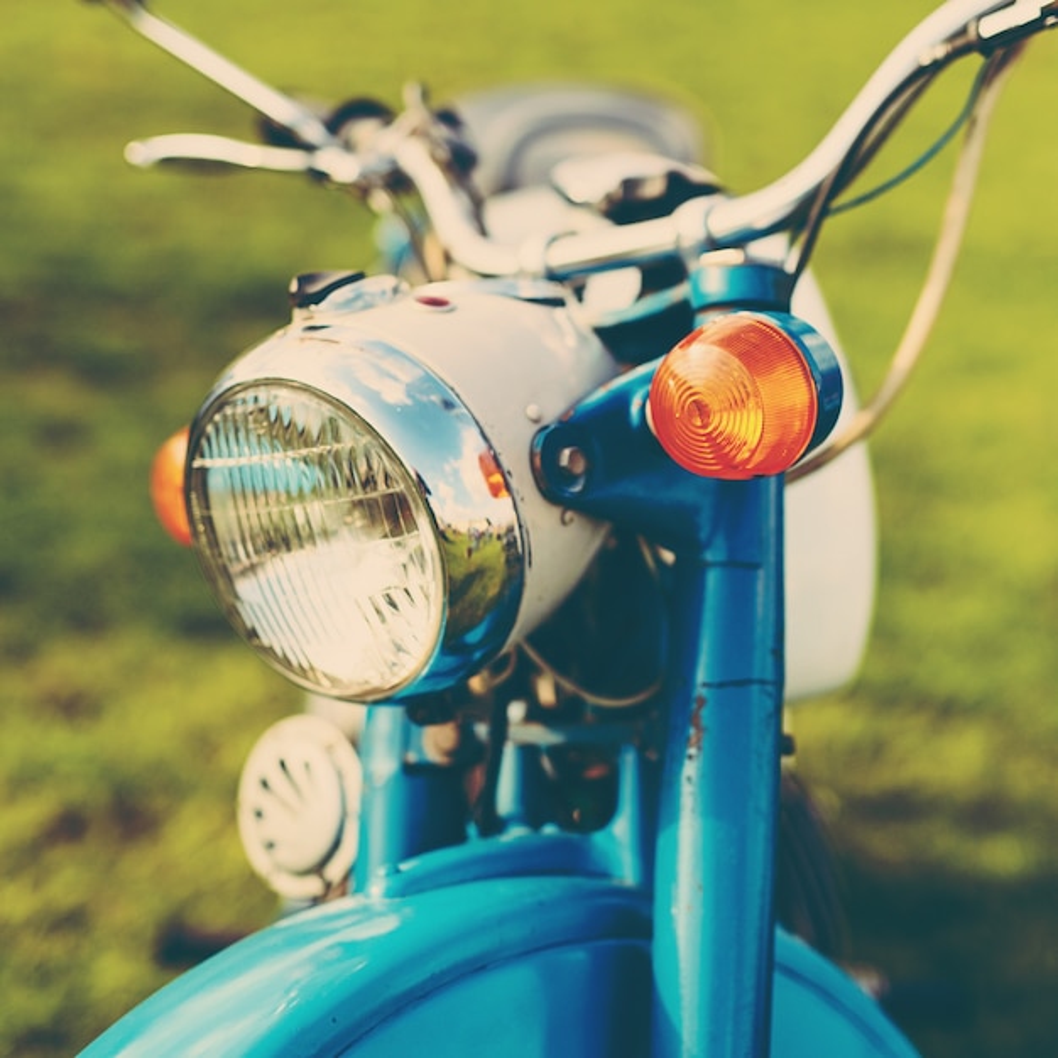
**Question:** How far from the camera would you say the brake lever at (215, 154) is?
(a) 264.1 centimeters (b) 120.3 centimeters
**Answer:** (b) 120.3 centimeters

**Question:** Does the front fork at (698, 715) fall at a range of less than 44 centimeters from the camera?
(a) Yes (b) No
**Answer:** (b) No

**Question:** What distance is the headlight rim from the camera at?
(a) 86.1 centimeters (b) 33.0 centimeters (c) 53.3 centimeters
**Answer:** (a) 86.1 centimeters

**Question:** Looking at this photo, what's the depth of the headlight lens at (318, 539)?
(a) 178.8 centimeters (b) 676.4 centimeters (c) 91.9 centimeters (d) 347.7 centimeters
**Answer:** (c) 91.9 centimeters

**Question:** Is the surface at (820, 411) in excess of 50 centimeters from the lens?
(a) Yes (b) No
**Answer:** (a) Yes

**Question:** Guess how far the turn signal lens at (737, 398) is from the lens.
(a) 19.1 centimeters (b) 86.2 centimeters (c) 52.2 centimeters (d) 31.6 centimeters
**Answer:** (b) 86.2 centimeters

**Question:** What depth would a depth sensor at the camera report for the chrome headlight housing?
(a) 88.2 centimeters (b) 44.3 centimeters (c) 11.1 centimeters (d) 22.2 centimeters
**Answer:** (a) 88.2 centimeters

